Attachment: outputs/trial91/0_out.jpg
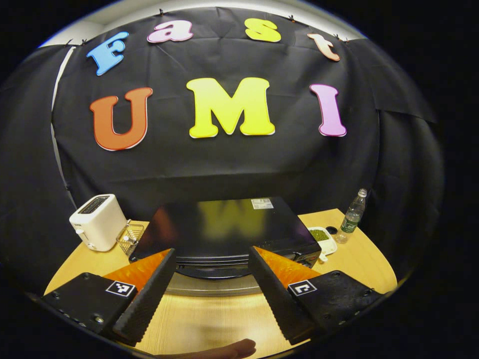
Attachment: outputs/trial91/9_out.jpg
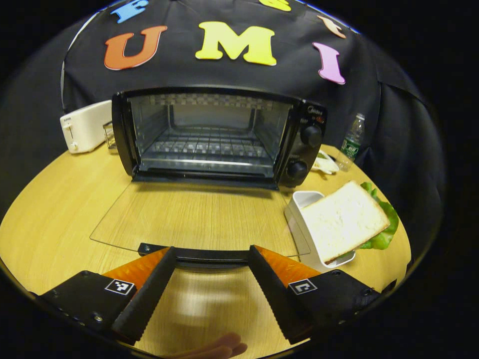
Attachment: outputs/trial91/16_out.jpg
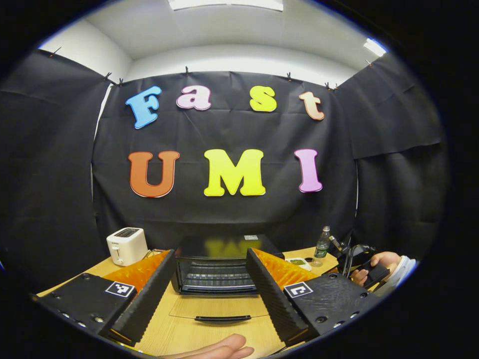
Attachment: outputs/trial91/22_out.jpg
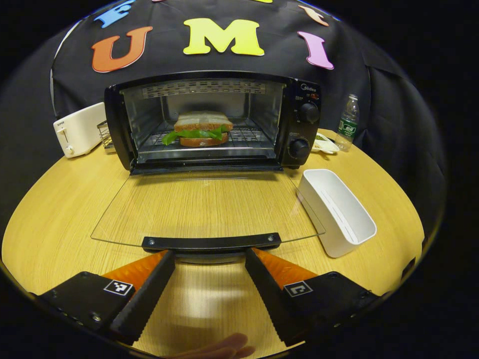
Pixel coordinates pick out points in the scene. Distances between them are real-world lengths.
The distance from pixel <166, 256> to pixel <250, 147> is 22 centimetres.
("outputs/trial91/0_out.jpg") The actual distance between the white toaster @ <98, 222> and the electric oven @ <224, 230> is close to 39 centimetres.
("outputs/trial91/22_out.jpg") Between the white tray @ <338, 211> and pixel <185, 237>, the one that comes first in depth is pixel <185, 237>.
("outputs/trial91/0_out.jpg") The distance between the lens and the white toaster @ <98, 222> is 32 centimetres.
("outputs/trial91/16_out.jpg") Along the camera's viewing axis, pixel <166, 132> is 82 centimetres out.
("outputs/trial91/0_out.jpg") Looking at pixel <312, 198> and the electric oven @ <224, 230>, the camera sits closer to the electric oven @ <224, 230>.
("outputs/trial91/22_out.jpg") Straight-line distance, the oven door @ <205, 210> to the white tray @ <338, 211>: 20 centimetres.
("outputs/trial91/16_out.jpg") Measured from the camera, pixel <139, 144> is 78 centimetres away.
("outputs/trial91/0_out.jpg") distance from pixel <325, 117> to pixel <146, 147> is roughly 77 centimetres
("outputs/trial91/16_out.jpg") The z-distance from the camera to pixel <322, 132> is 91 centimetres.
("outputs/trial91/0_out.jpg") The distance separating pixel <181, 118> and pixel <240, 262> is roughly 57 centimetres.
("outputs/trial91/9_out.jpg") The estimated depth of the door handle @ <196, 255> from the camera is 14 centimetres.
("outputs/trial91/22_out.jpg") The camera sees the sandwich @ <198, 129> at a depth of 24 centimetres.
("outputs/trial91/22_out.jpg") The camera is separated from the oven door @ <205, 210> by 21 centimetres.
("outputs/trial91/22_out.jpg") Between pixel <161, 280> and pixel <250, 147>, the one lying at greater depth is pixel <250, 147>.
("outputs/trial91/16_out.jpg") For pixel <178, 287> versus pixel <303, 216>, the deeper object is pixel <303, 216>.
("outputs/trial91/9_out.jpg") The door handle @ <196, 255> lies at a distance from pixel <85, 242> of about 17 centimetres.
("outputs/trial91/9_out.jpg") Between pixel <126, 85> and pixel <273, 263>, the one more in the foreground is pixel <273, 263>.
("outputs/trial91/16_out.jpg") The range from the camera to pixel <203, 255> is 39 centimetres.
